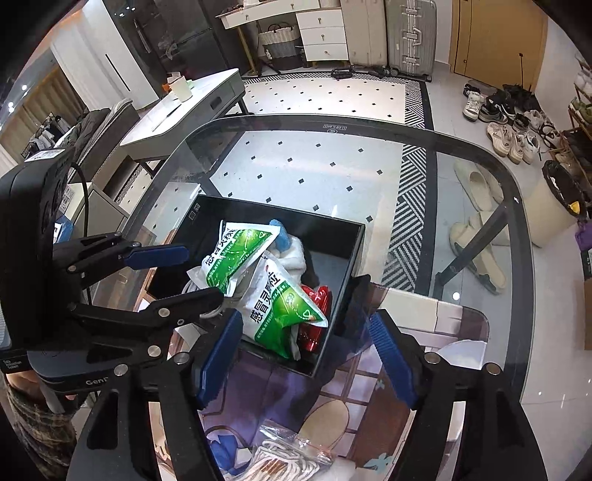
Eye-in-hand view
<question>What is the true 3D distance from the surface at <415, 269> to the printed mat located at <333, 403>?</question>
<answer>57.4cm</answer>
<question>red packet visible?</question>
<answer>Yes</answer>
<question>Can you tell how far the surface at <153, 156> is from the camera?</question>
<answer>87.3cm</answer>
